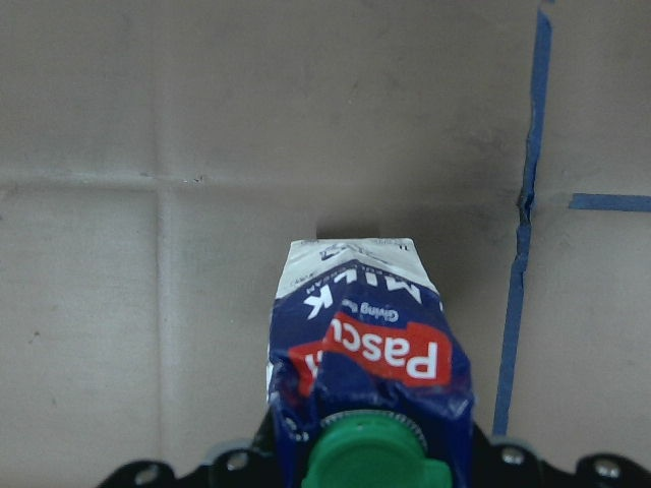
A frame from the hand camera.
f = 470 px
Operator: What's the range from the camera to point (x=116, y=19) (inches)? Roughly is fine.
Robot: 11 inches
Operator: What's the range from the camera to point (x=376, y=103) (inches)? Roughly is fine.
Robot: 12 inches
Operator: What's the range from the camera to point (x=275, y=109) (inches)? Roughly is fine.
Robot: 12 inches
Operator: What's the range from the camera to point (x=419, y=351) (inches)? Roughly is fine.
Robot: 5 inches
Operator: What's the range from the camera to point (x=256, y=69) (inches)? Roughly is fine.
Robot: 12 inches
